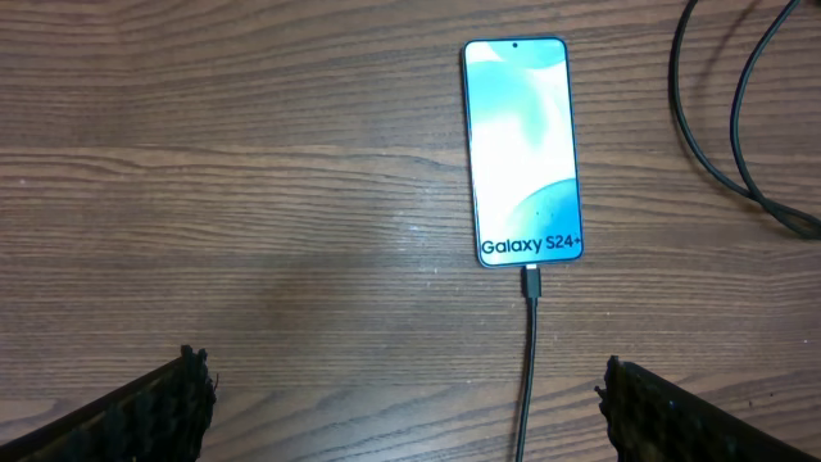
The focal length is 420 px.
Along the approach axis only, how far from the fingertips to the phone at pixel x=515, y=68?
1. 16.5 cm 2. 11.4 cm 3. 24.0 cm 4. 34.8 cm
3
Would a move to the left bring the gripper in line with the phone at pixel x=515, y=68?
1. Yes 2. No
2
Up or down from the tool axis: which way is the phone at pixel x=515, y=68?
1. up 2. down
1
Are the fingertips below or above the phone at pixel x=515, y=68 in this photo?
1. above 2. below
2
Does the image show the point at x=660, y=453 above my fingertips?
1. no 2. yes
1
